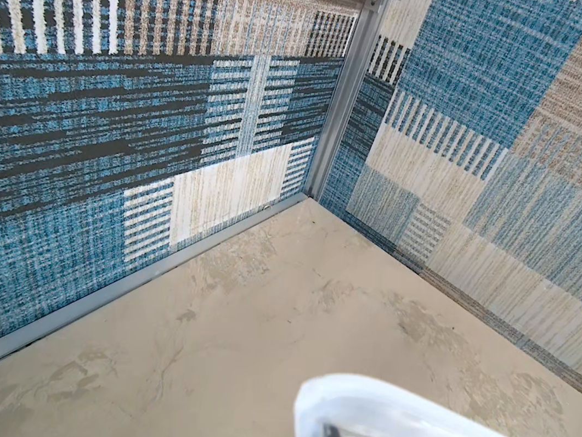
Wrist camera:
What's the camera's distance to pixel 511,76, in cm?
53.2
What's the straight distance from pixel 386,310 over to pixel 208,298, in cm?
27.0
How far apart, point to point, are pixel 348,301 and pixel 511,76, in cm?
39.9
